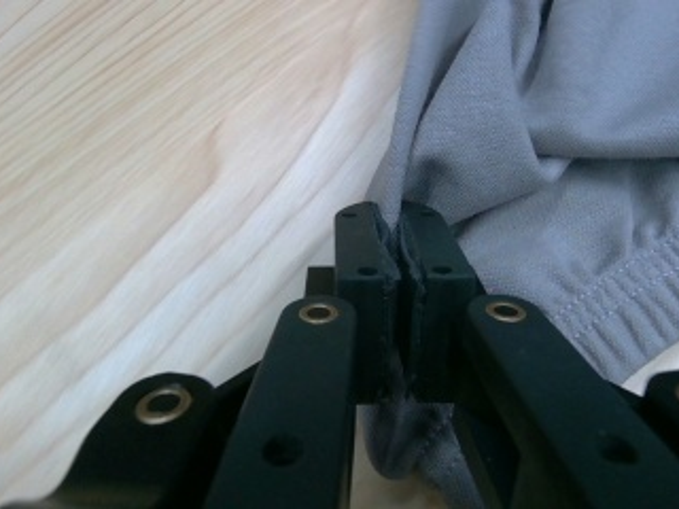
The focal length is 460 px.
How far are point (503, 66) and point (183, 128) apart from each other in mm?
87

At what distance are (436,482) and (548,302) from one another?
0.139 feet

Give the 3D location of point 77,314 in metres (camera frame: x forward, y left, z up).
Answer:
(0.114, 0.064, -0.015)

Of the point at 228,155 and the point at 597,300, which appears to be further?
the point at 228,155

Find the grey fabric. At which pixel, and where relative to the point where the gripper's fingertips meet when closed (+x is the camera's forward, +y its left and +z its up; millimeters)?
[622, 128], offset (-8, -52, 31)

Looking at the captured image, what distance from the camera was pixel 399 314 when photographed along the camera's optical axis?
0.300ft

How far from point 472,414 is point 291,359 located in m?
0.034

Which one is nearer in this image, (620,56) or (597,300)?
(597,300)

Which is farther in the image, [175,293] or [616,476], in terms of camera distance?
[175,293]

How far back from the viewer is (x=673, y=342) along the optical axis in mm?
91

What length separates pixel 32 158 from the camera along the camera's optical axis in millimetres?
131

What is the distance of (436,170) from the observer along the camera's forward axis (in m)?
0.106

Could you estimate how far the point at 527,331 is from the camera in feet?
0.227

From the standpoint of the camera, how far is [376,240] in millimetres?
92

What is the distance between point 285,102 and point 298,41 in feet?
0.074

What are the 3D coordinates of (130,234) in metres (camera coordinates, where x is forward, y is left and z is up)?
(0.121, 0.054, 0.005)

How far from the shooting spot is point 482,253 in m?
0.101

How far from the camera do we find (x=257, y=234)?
0.389ft
